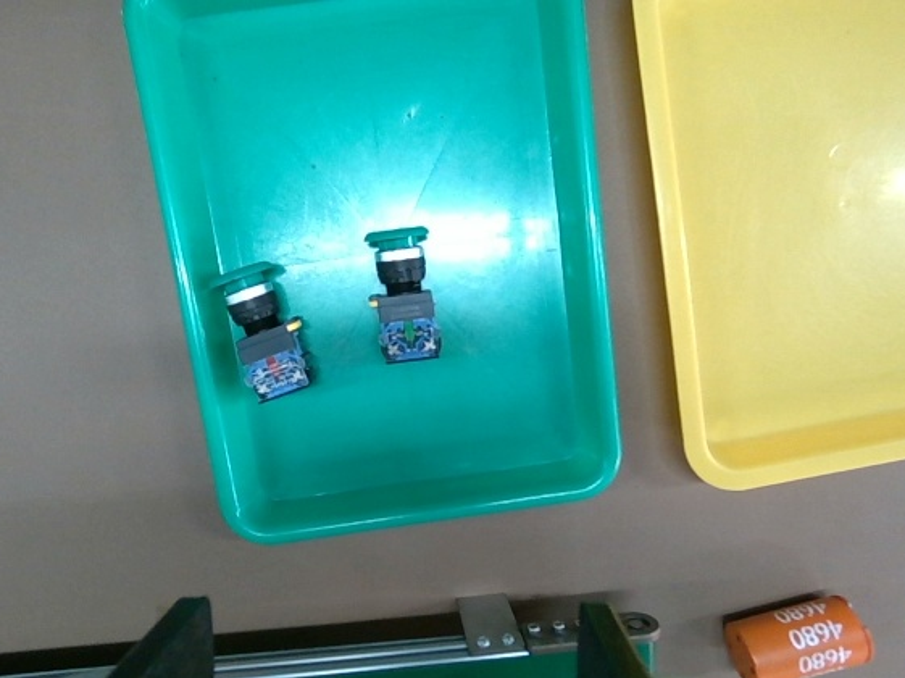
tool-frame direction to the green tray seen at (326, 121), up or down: Up.
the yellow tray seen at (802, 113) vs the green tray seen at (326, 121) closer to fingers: The green tray.
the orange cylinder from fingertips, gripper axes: Right by 25.7 cm, down by 13.3 cm, forward by 23.0 cm.
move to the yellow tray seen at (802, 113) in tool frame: Right by 23.7 cm, up by 20.5 cm, forward by 24.5 cm.
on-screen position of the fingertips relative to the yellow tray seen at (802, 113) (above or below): Below.
